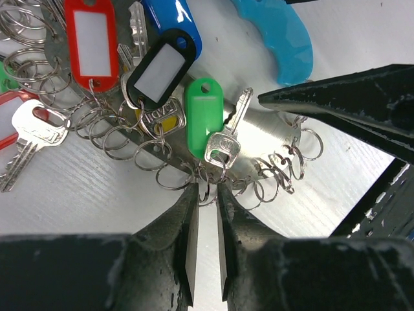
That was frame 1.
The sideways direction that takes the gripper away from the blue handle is left.
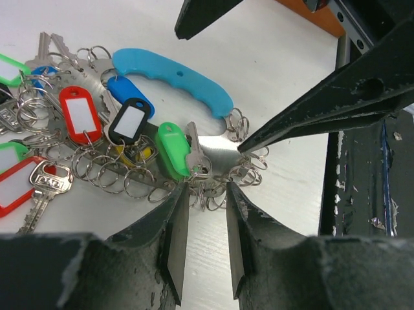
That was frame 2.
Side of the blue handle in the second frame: left.
